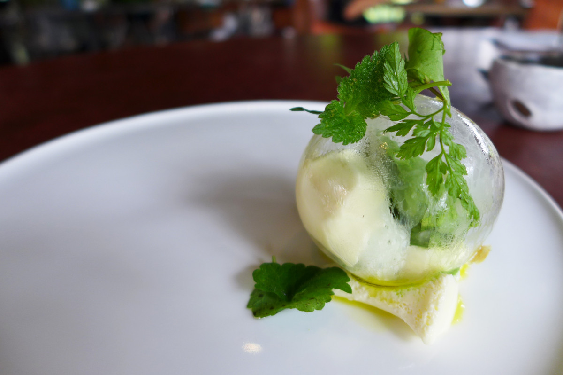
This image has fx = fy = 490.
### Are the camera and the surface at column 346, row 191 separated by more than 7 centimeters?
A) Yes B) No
A) Yes

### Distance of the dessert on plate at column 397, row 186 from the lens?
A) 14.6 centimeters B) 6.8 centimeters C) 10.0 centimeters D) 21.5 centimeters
A) 14.6 centimeters

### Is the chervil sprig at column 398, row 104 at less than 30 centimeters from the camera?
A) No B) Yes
B) Yes

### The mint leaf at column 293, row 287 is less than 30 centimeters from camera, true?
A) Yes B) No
A) Yes

